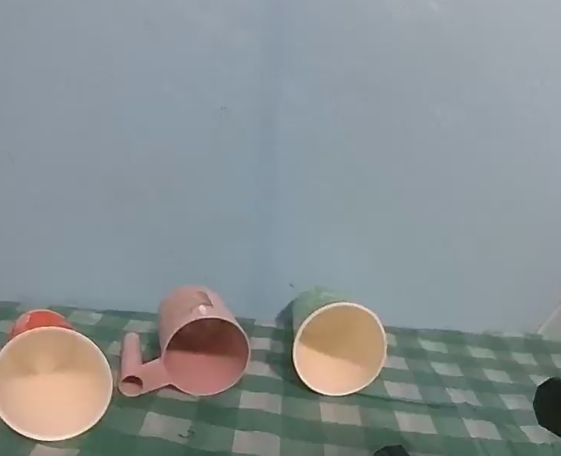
<question>Estimate, in the real 3D scene, the distance from the green paper cup at pixel 338,343 to the spot at 376,12. No need to be exact. Tell me briefly.</question>
<answer>14 inches</answer>
<question>Tell me the distance from the viewpoint to the pink plastic mug at pixel 201,343. No need to be exact. Answer in a sentence.</question>
<answer>I'd estimate 17 inches.</answer>
<question>Is the spot at 473,448 located more distant from the camera compared to the green paper cup at pixel 338,343?</question>
<answer>no</answer>
